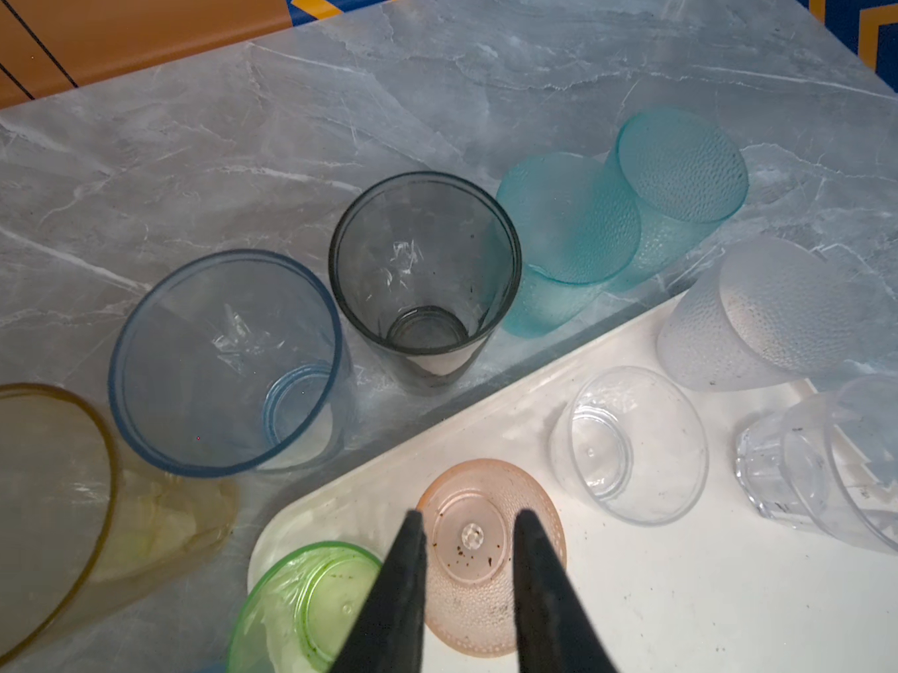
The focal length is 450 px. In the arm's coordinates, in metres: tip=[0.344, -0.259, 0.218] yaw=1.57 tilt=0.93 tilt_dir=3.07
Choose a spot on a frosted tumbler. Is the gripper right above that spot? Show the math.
Frosted tumbler: pixel (759, 327)
Where the gripper would land: (442, 529)
Error right in the image ≈ 0.166 m
Error up in the image ≈ 0.088 m
Image right, in the arm's axes = (cos(yaw), sin(yaw)) = (cos(1.57), sin(1.57)) = (0.001, 1.000)
Image up, in the arm's axes = (-sin(yaw), cos(yaw)) = (-1.000, 0.001)
Move = error right · image right + error up · image up = 0.166 · (0.001, 1.000) + 0.088 · (-1.000, 0.001) = (-0.088, 0.166) m
New position = tip + move = (0.344, -0.259) + (-0.088, 0.166) = (0.256, -0.093) m
Distance to move = √((-0.088)² + 0.166²) = 0.188 m
Lined up (within 0.02 m)? 0.188 ≥ 0.02, so no
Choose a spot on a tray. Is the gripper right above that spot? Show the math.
Tray: pixel (723, 597)
Where the gripper would land: (442, 529)
Error right in the image ≈ 0.177 m
Error up in the image ≈ -0.037 m
Image right, in the arm's axes = (cos(yaw), sin(yaw)) = (cos(1.57), sin(1.57)) = (0.001, 1.000)
Image up, in the arm's axes = (-sin(yaw), cos(yaw)) = (-1.000, 0.001)
Move = error right · image right + error up · image up = 0.177 · (0.001, 1.000) + (-0.037) · (-1.000, 0.001) = (0.037, 0.177) m
New position = tip + move = (0.344, -0.259) + (0.037, 0.177) = (0.381, -0.082) m
Distance to move = √(0.037² + 0.177²) = 0.181 m
Lined up (within 0.02 m)? 0.181 ≥ 0.02, so no
